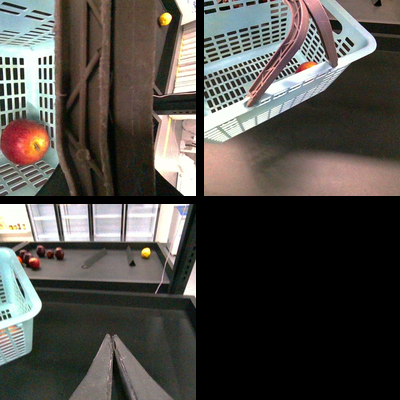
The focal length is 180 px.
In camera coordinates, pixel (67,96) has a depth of 7 cm.
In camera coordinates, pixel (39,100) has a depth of 32 cm.
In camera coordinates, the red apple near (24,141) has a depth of 27 cm.
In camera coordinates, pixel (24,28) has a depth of 21 cm.
